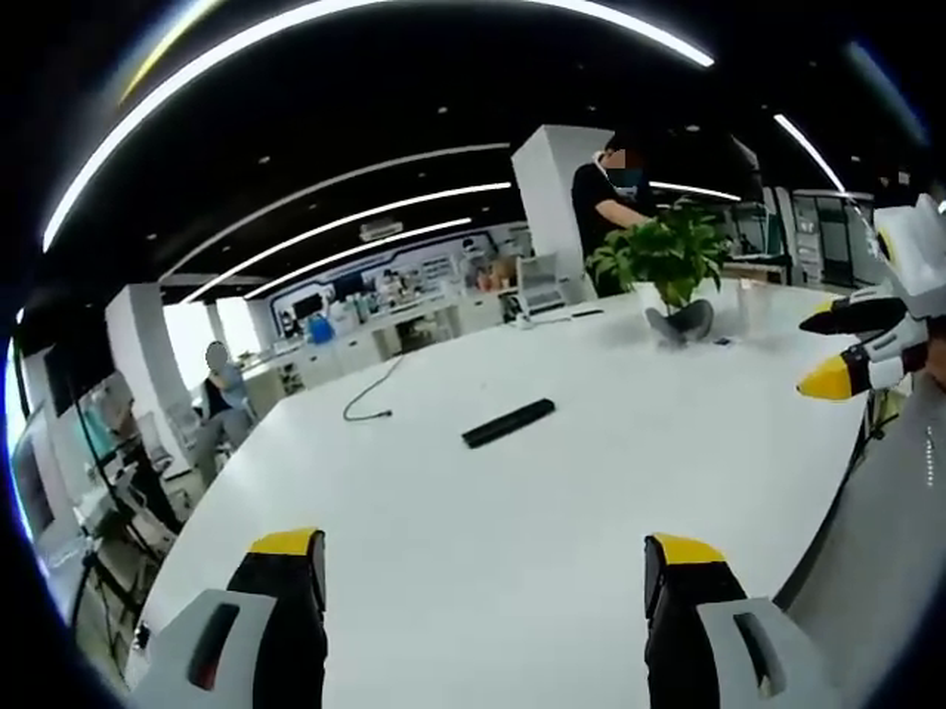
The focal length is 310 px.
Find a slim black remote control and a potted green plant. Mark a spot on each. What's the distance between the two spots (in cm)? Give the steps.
Slim black remote control: at (509, 423), depth ≈ 46.6 cm
Potted green plant: at (661, 266), depth ≈ 61.4 cm
Difference across the image ≈ 49.6 cm
Depth difference = 61.4 - 46.6 = 14.8 cm
Total distance = sqrt(difference across the image^2 + depth difference^2) = sqrt(49.6^2 + 14.8^2) = 51.8 cm
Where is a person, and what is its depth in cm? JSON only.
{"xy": [603, 183], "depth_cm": 123.7}
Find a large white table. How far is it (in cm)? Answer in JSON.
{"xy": [562, 502], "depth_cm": 29.9}
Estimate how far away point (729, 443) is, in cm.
28.6
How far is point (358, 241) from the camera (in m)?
5.031
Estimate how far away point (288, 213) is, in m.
3.105
